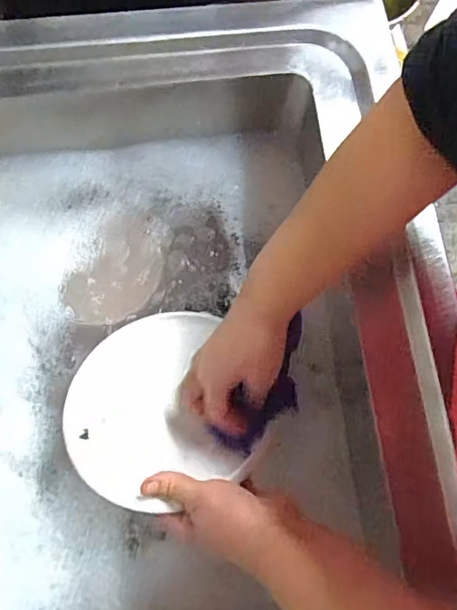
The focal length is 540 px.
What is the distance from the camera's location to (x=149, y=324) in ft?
1.993

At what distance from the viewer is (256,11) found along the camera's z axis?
50.1 cm

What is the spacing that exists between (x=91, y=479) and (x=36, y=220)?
298 millimetres

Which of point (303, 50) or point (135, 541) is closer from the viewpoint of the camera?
point (303, 50)

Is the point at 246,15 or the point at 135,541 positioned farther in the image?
the point at 135,541

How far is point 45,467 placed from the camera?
60.9 cm

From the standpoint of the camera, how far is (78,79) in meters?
0.503

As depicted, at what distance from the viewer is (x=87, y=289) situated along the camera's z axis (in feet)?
2.089

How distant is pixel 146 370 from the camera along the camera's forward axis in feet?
1.893

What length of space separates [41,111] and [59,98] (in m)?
0.035

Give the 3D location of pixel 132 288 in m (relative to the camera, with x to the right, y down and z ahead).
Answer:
(-0.111, -0.027, 0.638)

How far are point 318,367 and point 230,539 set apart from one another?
217 millimetres

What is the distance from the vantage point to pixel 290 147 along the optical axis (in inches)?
24.34

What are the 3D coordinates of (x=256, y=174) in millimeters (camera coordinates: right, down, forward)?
(33, -162, 631)

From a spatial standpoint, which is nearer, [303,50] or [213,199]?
[303,50]

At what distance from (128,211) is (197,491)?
0.323 meters

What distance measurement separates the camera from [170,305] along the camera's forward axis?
63.2 cm

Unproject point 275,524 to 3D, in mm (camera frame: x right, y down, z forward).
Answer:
(36, 154, 448)

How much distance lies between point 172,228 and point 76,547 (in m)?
0.333

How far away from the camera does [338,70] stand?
489 millimetres

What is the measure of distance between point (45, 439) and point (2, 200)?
27.2 centimetres
